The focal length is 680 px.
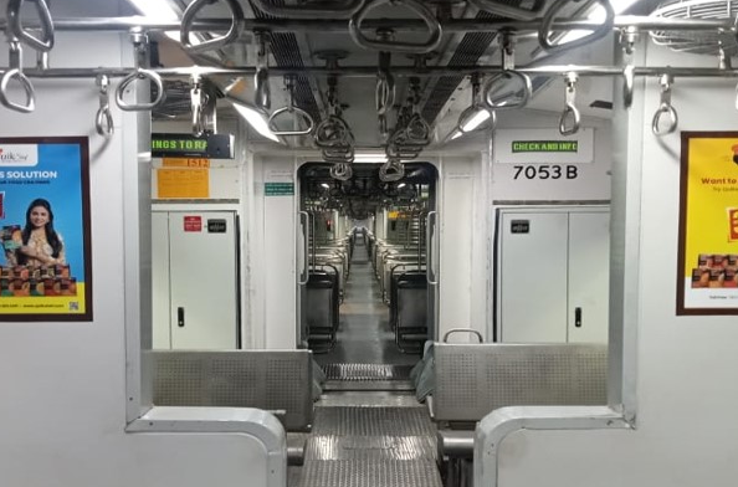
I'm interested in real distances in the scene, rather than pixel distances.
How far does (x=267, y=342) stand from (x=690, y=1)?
6.12 m

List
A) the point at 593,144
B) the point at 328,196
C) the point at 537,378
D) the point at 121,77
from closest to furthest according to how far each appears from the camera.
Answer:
the point at 121,77 → the point at 537,378 → the point at 593,144 → the point at 328,196

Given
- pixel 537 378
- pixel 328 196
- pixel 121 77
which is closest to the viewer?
pixel 121 77

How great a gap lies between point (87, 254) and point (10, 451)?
37.5 inches

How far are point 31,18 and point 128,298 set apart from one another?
1.35 metres

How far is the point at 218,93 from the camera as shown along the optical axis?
5.14 meters

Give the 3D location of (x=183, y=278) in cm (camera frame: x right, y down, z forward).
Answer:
(-190, 37, 696)

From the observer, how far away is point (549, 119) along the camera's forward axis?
7.05 meters

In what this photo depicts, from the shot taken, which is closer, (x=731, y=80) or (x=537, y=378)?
(x=731, y=80)

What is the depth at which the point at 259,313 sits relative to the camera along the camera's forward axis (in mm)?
7543

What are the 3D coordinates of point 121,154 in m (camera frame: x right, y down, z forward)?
(-1.08, -0.39, 2.98)

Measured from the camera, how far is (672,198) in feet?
10.0

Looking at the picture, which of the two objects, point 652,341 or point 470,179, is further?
point 470,179

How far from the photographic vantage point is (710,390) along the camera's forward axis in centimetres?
306

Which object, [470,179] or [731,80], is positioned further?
[470,179]

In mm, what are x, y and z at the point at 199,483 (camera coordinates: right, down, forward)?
(-750, 1064, 2964)

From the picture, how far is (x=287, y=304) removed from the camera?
25.7 ft

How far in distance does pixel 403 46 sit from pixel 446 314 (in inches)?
239

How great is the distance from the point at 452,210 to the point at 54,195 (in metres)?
5.44

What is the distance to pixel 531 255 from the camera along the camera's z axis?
6901 millimetres

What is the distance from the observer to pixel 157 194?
688 centimetres

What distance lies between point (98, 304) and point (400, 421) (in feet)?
15.3

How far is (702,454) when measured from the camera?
3.06 meters
